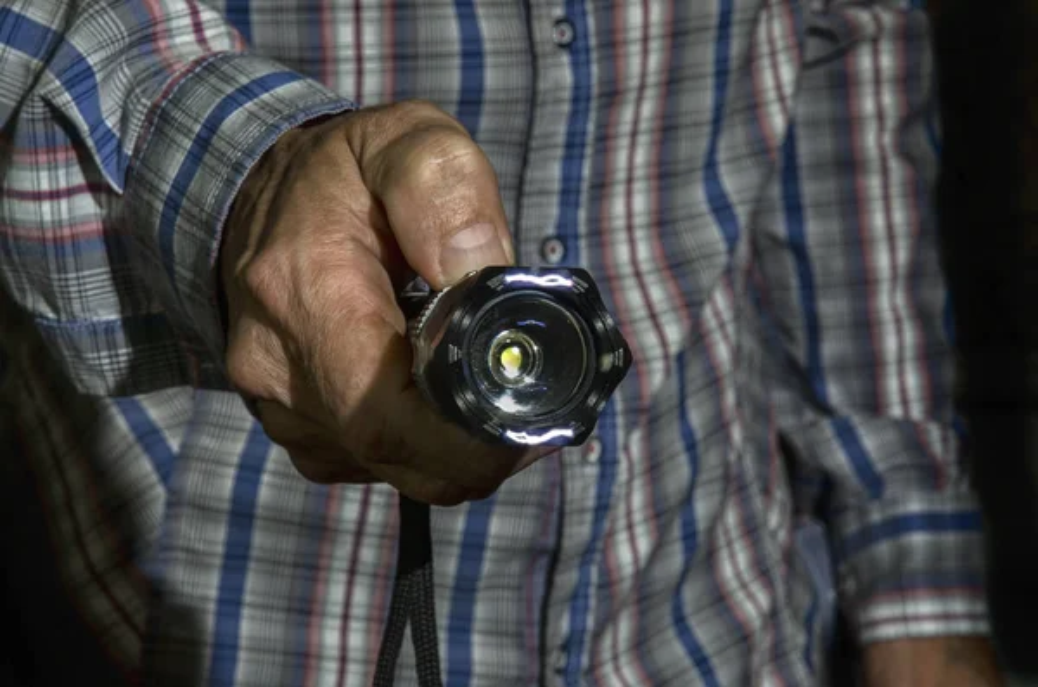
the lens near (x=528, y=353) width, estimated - 2.7 cm.
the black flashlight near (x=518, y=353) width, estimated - 3.8 cm.
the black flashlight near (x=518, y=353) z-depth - 45.9 cm.
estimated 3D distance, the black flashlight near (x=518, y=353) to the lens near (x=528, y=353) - 0.2 cm.
